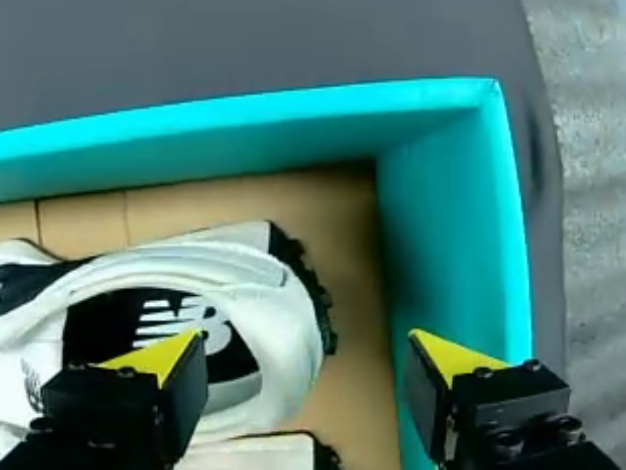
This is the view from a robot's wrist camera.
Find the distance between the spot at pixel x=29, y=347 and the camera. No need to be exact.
5 in

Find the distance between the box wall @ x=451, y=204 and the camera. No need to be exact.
6 in

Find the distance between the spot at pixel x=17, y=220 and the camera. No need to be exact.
9 in

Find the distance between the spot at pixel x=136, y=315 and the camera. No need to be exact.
7 in

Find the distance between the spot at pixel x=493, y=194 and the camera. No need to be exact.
4 in

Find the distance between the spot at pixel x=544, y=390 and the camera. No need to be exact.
3 in

